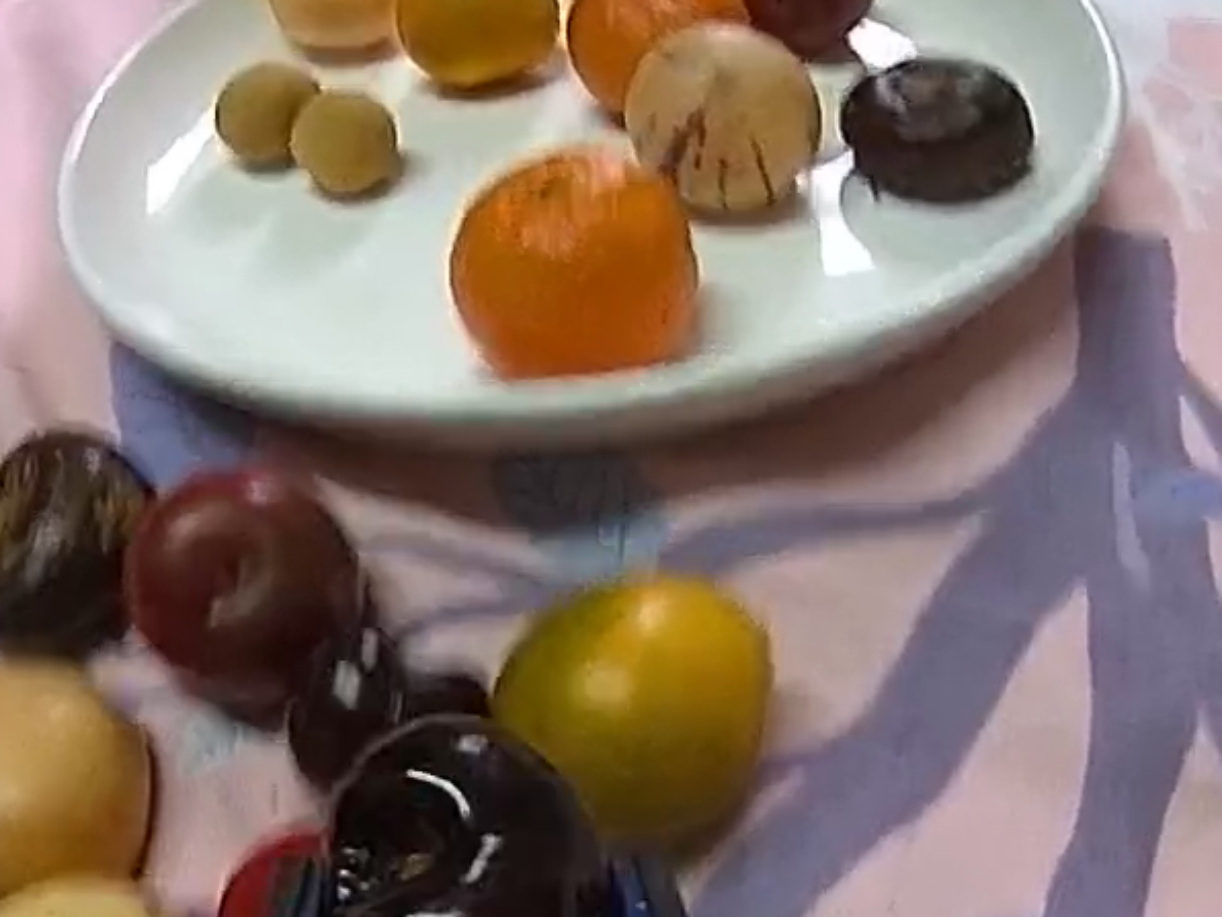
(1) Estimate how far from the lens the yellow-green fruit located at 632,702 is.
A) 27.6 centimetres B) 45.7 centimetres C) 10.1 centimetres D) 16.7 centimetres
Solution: D
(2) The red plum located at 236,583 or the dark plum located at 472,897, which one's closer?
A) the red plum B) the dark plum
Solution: B
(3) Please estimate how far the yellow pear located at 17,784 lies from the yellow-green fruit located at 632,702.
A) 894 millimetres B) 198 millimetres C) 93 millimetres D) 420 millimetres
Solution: C
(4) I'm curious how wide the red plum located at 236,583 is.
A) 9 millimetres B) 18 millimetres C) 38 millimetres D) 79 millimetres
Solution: C
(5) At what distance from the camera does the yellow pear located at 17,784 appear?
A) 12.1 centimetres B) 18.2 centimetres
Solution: B
